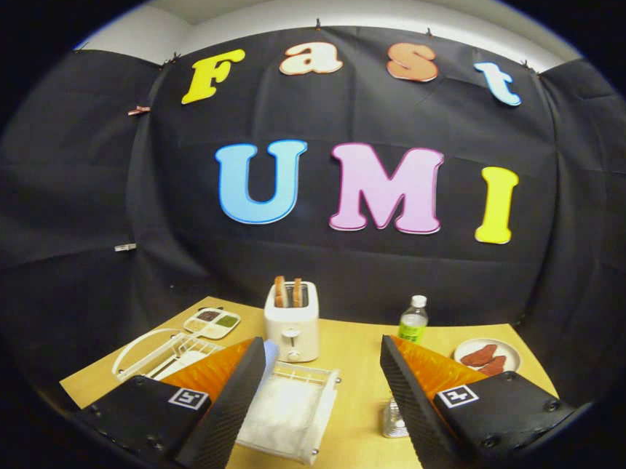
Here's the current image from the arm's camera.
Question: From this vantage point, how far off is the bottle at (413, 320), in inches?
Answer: around 17.7 in

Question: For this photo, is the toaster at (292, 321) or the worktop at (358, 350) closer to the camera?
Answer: the toaster

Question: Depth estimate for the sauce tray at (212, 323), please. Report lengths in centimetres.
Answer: around 61.7 cm

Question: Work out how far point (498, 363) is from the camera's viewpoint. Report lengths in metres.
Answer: around 0.372 m

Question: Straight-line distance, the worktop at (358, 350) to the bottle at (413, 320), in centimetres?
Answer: around 19.7 cm

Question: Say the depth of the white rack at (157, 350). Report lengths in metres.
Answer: around 0.376 m

